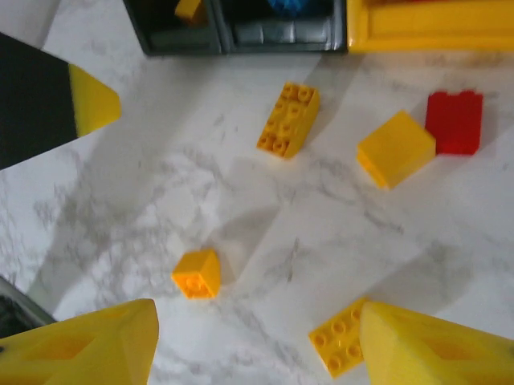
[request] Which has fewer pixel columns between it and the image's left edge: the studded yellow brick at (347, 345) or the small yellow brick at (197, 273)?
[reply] the small yellow brick
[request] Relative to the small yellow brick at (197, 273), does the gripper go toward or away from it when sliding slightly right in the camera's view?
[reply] away from
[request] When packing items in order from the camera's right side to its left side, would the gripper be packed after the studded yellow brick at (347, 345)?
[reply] yes
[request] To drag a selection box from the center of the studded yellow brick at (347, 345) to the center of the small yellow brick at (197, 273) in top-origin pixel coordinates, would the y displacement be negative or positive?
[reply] negative
